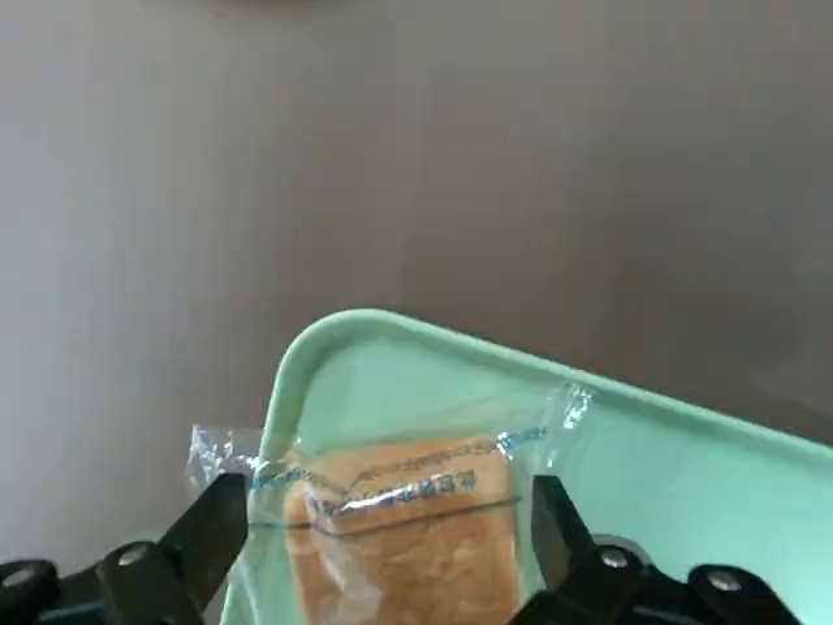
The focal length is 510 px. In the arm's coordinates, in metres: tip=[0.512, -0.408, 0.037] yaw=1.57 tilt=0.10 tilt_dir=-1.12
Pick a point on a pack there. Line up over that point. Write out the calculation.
Pack there: pixel (397, 522)
Spot straight below the gripper: (404, 444)
Gap right in the picture ≈ -0.001 m
Gap up in the picture ≈ -0.023 m
Picture right, in the arm's axes = (cos(yaw), sin(yaw)) = (cos(1.57), sin(1.57)) = (0.001, 1.000)
Picture up, in the arm's axes = (-sin(yaw), cos(yaw)) = (-1.000, 0.001)
Move = gap right × picture right + gap up × picture up = -0.001 × (0.001, 1.000) + (-0.023) × (-1.000, 0.001) = (0.023, -0.001) m
Goal = tip + move = (0.512, -0.408) + (0.023, -0.001) = (0.535, -0.409) m
Length of the move = √(0.023² + (-0.001)²) = 0.023 m
Already lined up (within 0.02 m)? 0.023 ≥ 0.02, so no
